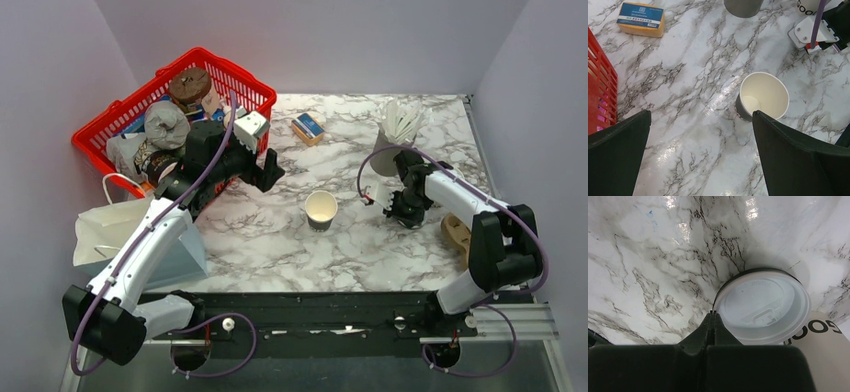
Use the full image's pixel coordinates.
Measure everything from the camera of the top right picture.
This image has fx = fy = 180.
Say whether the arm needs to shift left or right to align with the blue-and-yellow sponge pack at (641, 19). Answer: left
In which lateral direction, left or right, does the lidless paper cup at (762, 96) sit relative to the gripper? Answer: right
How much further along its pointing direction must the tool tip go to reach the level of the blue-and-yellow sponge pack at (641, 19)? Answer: 32.6 centimetres
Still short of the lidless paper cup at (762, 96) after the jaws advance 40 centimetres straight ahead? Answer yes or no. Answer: no
